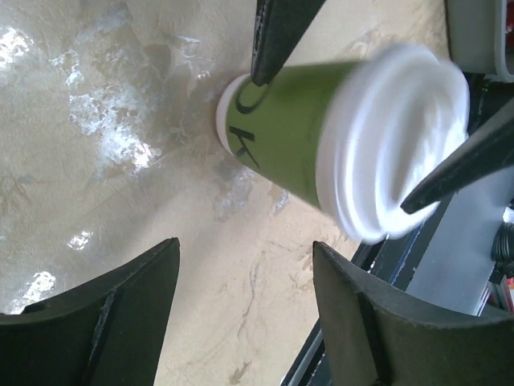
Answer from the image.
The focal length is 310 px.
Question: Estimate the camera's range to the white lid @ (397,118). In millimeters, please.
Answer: The camera is 118 millimeters from the white lid @ (397,118).

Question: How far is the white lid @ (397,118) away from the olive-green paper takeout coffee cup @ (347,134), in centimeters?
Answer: roughly 2.1 centimeters

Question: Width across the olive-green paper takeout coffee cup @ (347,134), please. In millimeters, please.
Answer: Something like 108 millimeters.

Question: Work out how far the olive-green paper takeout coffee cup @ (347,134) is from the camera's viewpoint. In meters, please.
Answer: 0.115 meters from the camera.

